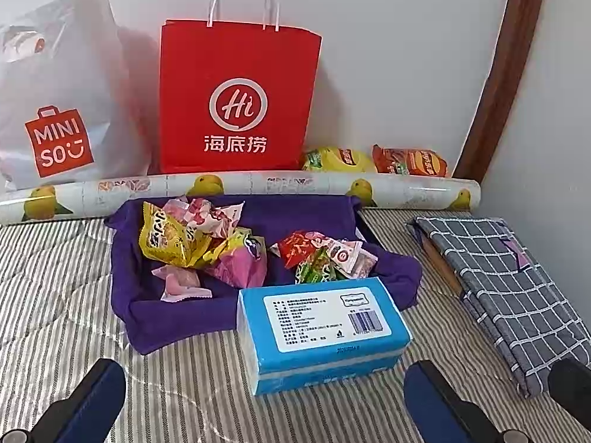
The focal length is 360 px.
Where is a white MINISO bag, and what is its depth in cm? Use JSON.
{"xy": [52, 100], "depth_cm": 38.9}
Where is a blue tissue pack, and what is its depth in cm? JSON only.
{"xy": [322, 331], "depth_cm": 32.2}
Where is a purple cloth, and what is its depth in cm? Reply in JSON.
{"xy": [176, 318], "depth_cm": 35.3}
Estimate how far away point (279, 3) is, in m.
0.488
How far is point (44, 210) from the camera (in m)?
0.456
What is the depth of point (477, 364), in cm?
38.2
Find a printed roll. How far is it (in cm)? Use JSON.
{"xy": [238, 184], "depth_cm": 52.1}
